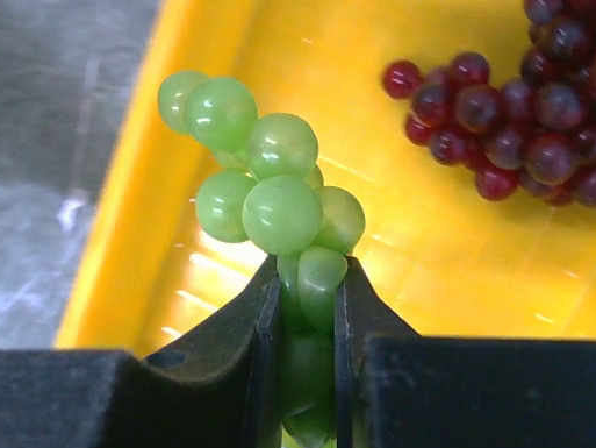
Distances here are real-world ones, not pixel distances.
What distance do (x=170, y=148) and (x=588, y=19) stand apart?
196mm

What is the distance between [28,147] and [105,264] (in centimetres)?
12.5

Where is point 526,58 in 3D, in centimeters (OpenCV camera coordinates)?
(10.1, -7.3, 21.1)

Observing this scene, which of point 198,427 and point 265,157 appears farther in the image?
point 265,157

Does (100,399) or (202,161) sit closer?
(100,399)

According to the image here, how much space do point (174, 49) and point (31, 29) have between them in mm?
146

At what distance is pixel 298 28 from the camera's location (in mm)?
263

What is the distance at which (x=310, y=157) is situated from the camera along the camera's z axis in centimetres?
12.4

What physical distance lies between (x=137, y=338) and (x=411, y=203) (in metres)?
0.18

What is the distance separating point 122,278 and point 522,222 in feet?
0.69

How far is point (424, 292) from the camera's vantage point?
0.27 m

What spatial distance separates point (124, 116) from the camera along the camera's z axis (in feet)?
1.00

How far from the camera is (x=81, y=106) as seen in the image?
31.3 centimetres

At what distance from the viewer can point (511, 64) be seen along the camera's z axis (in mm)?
236

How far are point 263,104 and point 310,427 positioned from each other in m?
0.20

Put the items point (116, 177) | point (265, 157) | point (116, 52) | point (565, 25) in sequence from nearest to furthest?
1. point (265, 157)
2. point (565, 25)
3. point (116, 177)
4. point (116, 52)

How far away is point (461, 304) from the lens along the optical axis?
0.27 m

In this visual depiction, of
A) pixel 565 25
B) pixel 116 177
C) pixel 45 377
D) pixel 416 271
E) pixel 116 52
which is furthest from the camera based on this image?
pixel 116 52

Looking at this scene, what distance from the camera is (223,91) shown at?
0.12m

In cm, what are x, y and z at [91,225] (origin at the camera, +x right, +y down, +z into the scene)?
(-12.9, 0.0, 32.8)

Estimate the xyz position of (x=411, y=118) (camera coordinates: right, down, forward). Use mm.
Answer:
(56, -52, 240)

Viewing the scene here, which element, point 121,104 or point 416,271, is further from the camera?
point 121,104

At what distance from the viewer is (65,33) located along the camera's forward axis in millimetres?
306
